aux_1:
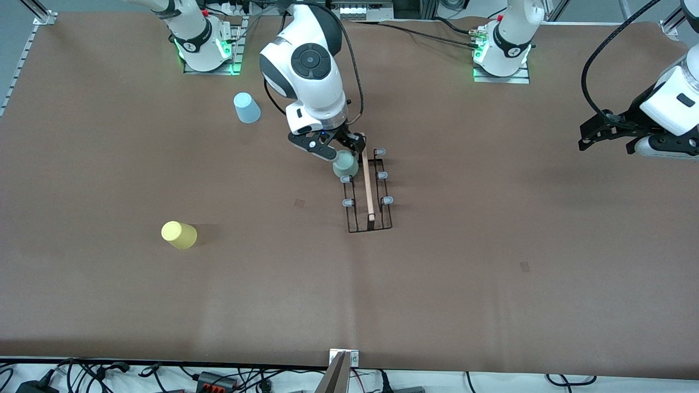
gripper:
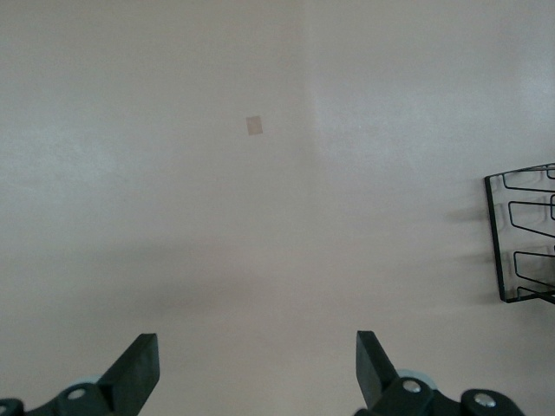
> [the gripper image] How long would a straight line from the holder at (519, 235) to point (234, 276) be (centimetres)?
Approximately 50.3 cm
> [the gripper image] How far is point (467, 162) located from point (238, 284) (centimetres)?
Approximately 44.5 cm
